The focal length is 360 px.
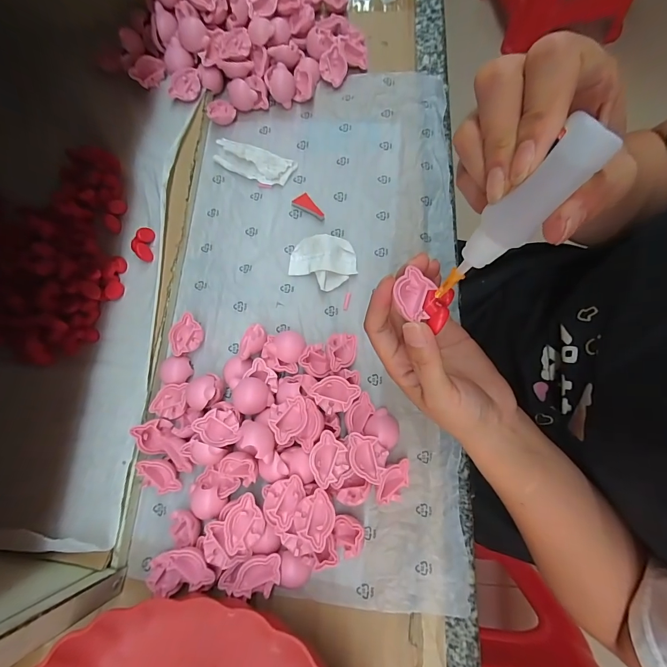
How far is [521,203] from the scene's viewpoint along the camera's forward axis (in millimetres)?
136

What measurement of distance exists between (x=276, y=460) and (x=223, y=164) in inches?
11.52

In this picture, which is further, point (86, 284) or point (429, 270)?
point (86, 284)

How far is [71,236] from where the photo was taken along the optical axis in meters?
0.326

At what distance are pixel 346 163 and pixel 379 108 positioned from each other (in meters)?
0.073

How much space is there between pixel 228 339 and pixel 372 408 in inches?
5.56

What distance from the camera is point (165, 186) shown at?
33.5 centimetres

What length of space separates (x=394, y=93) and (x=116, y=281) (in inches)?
12.98

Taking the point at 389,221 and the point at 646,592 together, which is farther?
the point at 389,221

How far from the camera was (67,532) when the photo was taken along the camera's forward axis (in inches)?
10.49

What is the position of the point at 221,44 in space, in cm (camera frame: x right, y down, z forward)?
(-11.2, -28.9, 35.7)

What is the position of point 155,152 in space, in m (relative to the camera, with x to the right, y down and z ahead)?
(-0.174, -0.176, 0.348)

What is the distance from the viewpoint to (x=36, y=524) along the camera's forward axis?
0.271 meters

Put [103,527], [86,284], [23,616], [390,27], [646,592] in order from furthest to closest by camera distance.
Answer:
1. [390,27]
2. [86,284]
3. [103,527]
4. [646,592]
5. [23,616]

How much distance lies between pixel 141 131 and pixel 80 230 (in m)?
0.117

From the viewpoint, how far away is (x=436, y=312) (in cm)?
19.7

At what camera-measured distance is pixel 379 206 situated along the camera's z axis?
1.110 ft

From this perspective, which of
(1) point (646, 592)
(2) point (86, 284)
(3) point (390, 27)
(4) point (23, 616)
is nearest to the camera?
(4) point (23, 616)

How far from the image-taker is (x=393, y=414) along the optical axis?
0.287m

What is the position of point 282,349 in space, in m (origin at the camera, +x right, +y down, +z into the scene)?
(-0.042, 0.013, 0.292)

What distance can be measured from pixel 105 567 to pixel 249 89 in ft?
1.451

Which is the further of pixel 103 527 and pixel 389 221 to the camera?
pixel 389 221

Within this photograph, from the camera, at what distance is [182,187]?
346 mm
